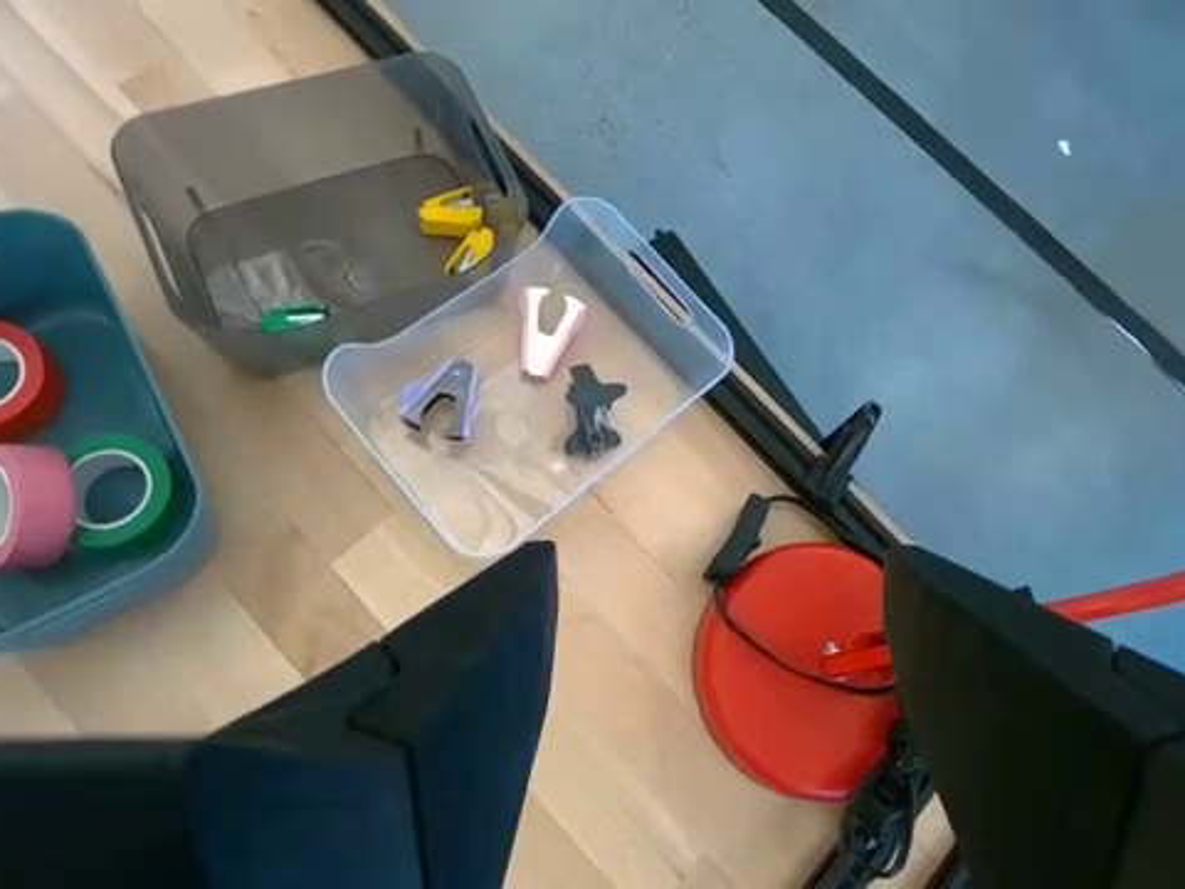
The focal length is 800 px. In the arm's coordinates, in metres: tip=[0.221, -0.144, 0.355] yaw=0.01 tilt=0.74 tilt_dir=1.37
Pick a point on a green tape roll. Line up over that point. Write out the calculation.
Green tape roll: at (109, 453)
Where the gripper would land: (550, 700)
Error right in the picture: about -0.241 m
Error up in the picture: about 0.120 m
Picture right, in the arm's axes = (cos(yaw), sin(yaw)) = (cos(0.01), sin(0.01)) = (1.000, 0.010)
Picture up, in the arm's axes = (-sin(yaw), cos(yaw)) = (-0.010, 1.000)
Move = error right * picture right + error up * picture up = -0.241 * (1.000, 0.010) + 0.120 * (-0.010, 1.000) = (-0.242, 0.118) m
Goal = tip + move = (0.221, -0.144) + (-0.242, 0.118) = (-0.021, -0.026) m
Length of the move = sqrt((-0.242)^2 + 0.118^2) = 0.269 m
Lined up already (within 0.02 m)? 0.269 >= 0.02, so no
